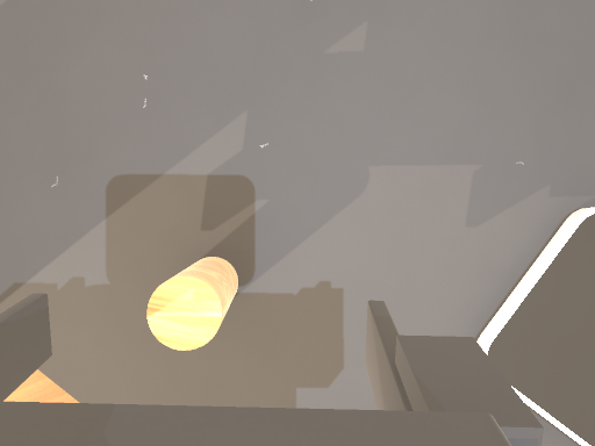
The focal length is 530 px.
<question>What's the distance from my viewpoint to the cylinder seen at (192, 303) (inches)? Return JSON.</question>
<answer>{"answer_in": 5.3}</answer>
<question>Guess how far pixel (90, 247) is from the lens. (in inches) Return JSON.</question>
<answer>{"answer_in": 7.5}</answer>
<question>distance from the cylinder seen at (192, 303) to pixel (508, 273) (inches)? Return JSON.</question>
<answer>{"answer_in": 4.8}</answer>
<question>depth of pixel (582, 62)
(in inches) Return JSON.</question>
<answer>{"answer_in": 7.8}</answer>
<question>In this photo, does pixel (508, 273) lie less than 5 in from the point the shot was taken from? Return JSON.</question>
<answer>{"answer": false}</answer>
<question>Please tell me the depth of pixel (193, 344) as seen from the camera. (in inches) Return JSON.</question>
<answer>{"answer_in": 5.3}</answer>
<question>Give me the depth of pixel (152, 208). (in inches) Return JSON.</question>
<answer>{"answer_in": 7.5}</answer>
